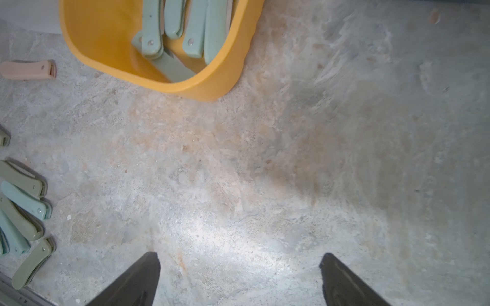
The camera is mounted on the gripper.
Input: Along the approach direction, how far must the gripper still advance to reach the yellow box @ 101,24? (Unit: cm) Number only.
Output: 15
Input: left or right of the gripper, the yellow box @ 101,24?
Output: left
